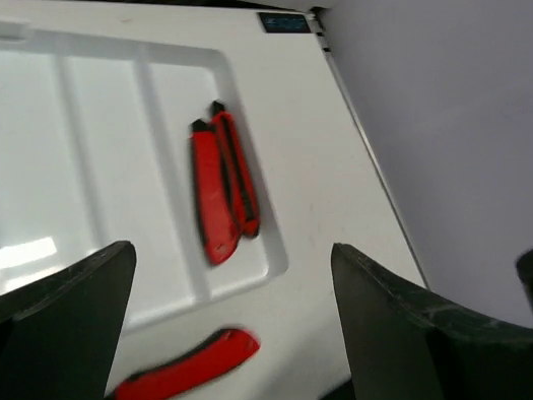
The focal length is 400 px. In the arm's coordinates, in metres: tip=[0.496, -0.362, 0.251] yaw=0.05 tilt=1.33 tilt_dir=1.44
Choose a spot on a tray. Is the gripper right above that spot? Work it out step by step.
Tray: pixel (29, 162)
Spot straight below the gripper: (79, 313)
Gap right in the picture ≈ -0.059 m
Gap up in the picture ≈ 0.117 m
Picture right, in the arm's axes = (cos(yaw), sin(yaw)) = (cos(0.05), sin(0.05)) = (0.999, 0.050)
Picture up, in the arm's axes = (-sin(yaw), cos(yaw)) = (-0.050, 0.999)
Move = gap right × picture right + gap up × picture up = -0.059 × (0.999, 0.050) + 0.117 × (-0.050, 0.999) = (-0.065, 0.114) m
New position = tip + move = (0.496, -0.362) + (-0.065, 0.114) = (0.431, -0.248) m
Distance to move = √((-0.065)² + 0.114²) = 0.131 m
Lined up (within 0.02 m)? 0.131 ≥ 0.02, so no
